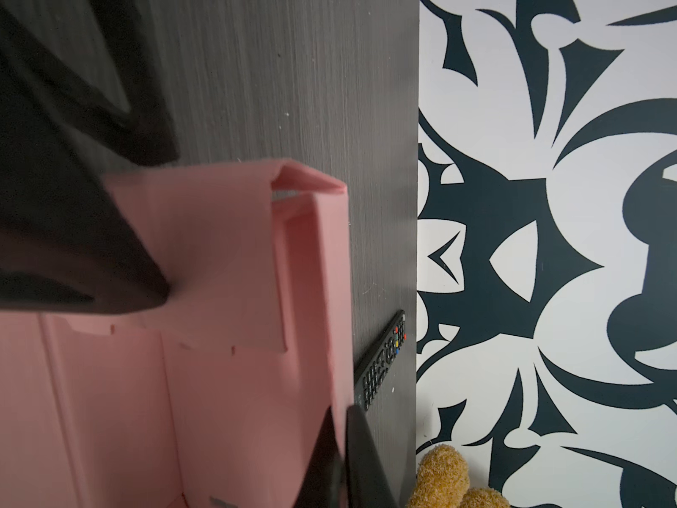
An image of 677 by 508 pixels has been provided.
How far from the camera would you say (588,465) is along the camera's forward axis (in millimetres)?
432

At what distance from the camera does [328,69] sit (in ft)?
0.807

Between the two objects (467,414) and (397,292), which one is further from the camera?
(467,414)

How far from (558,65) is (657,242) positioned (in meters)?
0.250

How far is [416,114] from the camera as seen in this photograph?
0.429 metres

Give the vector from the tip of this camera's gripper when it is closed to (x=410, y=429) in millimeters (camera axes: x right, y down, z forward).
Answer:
(130, 246, 415)

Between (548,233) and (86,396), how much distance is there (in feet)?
1.688

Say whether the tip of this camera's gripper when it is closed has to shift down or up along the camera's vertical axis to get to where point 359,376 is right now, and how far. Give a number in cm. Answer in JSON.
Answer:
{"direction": "down", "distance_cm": 6.4}

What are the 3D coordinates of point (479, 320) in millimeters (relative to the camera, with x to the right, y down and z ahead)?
(244, 108, 482)

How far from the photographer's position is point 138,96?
0.082 m

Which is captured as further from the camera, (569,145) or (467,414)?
(467,414)

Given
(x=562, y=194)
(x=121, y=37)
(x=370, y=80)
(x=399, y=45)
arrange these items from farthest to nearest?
(x=562, y=194)
(x=399, y=45)
(x=370, y=80)
(x=121, y=37)

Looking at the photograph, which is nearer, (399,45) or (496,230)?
(399,45)

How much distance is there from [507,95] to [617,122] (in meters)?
0.136

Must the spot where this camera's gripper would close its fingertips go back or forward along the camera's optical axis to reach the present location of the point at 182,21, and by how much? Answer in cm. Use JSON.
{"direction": "forward", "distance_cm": 5.1}

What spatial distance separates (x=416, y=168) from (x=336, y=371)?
42.4 cm

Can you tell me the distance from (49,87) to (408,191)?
39.5cm

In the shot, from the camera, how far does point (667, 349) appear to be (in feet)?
1.192

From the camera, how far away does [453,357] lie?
517 mm

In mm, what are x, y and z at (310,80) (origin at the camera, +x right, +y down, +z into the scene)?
(-22, -128, 226)

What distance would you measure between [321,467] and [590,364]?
52.3 cm

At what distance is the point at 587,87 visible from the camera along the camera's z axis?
1.197ft

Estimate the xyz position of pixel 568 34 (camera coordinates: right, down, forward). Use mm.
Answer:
(300, -268, 366)

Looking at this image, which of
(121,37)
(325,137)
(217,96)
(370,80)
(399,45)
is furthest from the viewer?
(399,45)

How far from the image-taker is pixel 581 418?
1.403 feet

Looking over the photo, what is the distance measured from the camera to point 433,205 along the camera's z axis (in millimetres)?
489

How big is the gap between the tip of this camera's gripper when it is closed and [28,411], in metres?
0.113
